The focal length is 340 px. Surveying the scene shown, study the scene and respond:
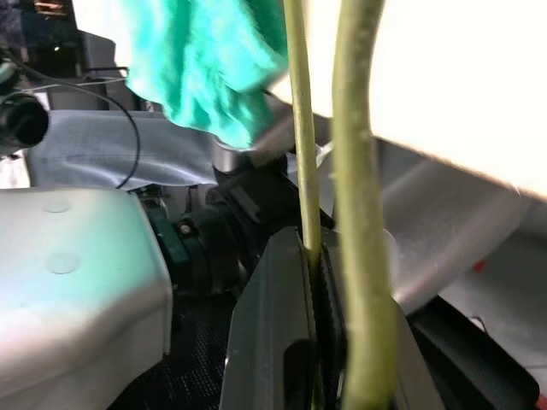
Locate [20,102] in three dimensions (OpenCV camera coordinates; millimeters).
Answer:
(-281, -114, 375)

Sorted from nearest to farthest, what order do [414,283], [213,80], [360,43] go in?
[360,43] < [213,80] < [414,283]

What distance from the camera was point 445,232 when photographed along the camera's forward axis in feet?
0.84

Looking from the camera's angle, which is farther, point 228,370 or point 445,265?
point 445,265

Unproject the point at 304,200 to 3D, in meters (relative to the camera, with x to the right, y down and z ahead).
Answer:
(0.008, -0.001, 0.078)

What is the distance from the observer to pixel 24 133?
38.4 centimetres

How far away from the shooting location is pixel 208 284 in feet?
0.91

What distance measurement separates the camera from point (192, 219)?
0.28 meters

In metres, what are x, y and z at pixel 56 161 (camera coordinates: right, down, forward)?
(-0.527, -0.109, 0.826)

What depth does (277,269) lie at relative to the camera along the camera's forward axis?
0.07m

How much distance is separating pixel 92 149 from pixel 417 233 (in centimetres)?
82.8

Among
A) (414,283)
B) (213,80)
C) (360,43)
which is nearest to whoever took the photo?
(360,43)

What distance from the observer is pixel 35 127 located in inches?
15.53

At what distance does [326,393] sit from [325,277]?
0.02 m

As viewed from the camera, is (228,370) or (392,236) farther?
(392,236)

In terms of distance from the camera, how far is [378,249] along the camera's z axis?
60mm

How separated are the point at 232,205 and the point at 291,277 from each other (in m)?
0.23

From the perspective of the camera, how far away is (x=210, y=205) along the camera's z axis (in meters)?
0.30

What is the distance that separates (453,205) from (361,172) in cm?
24.0

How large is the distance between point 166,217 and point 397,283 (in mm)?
188

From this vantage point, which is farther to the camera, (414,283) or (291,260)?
(414,283)

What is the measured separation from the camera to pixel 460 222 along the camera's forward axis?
25.6 cm
